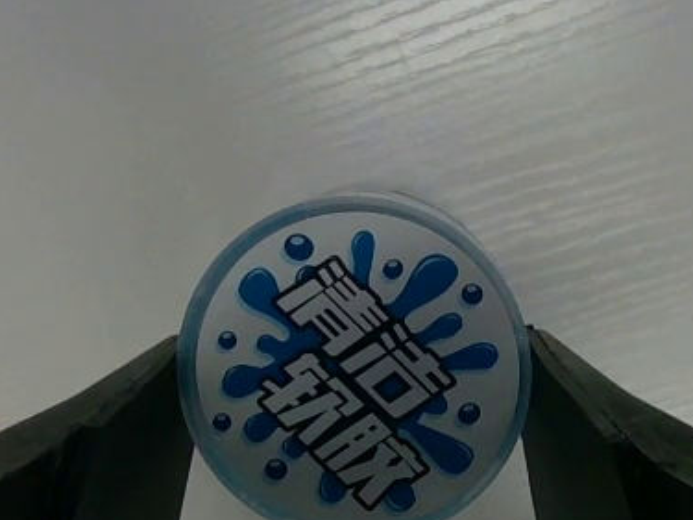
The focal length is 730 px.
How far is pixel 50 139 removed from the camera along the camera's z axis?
201 mm

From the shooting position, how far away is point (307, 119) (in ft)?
0.639

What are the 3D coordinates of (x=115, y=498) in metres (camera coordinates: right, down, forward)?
(-0.032, 0.033, 0.102)

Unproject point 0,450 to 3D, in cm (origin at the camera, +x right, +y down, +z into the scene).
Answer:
(-4.2, 2.3, 9.0)

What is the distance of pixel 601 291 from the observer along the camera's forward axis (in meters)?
0.193

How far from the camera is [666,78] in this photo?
0.186m

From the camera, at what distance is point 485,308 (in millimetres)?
128

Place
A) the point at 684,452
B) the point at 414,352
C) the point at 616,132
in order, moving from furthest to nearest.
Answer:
1. the point at 616,132
2. the point at 414,352
3. the point at 684,452

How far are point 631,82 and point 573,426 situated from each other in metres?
0.117

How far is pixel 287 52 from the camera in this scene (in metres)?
0.193

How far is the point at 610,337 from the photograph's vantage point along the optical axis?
7.64 inches

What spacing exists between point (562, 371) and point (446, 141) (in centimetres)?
9.1

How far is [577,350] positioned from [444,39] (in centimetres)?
9.0

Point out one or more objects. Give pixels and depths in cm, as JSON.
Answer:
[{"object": "round blue-white disc", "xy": [353, 367], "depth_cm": 13.1}]

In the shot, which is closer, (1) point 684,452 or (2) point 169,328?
(1) point 684,452

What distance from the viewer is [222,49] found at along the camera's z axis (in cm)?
19.5

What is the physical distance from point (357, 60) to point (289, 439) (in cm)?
10.4

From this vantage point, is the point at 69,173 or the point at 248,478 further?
the point at 69,173
